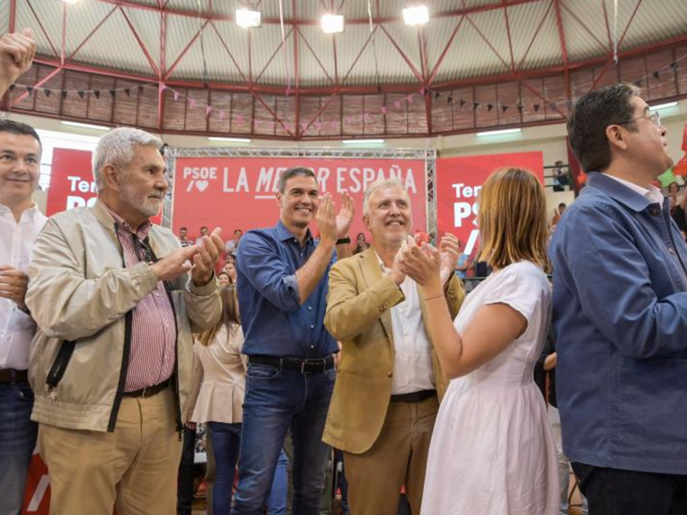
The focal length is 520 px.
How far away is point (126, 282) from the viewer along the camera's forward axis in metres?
1.67

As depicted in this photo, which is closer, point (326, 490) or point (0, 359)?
point (0, 359)

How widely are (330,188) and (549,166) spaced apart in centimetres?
780

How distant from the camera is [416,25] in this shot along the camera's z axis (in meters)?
13.2

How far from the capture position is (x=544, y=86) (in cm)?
1389

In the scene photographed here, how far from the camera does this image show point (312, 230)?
8.50m

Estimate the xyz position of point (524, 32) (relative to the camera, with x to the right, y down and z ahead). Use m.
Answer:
(4.60, -5.75, 13.27)

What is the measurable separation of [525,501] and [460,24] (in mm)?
13891

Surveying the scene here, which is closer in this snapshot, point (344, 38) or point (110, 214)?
point (110, 214)

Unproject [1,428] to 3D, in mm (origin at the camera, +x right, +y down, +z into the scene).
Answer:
(-1210, 605, 1819)

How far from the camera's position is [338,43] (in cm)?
1382

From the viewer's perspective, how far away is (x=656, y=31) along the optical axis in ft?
41.4

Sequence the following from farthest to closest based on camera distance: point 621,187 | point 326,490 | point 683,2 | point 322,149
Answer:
point 683,2 > point 322,149 > point 326,490 > point 621,187

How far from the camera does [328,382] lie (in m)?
2.49

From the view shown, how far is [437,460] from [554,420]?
2190 mm

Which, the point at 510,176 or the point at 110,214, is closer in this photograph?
the point at 510,176

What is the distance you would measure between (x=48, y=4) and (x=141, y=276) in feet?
45.9

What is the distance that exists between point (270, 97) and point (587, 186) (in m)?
14.2

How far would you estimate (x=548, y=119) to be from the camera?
13.7m

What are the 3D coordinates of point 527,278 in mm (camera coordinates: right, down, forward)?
(530, 61, 1501)

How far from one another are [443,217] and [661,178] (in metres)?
4.79

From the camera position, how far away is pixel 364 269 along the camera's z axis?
89.6 inches

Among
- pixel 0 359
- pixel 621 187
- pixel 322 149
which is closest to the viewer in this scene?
pixel 621 187
